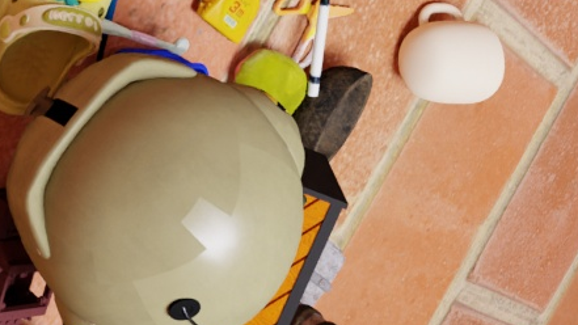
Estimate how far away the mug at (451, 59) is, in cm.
139.7
